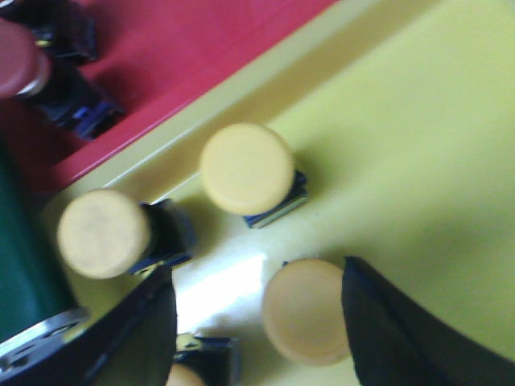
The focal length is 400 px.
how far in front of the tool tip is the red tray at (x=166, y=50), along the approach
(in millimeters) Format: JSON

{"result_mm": 179}

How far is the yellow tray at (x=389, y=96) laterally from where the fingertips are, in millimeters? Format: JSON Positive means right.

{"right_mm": 74}

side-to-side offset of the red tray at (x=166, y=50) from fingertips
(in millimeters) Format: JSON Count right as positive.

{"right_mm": -62}

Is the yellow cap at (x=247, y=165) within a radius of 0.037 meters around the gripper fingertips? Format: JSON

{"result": false}

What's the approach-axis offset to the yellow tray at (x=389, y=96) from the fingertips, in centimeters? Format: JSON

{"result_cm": 13.7}

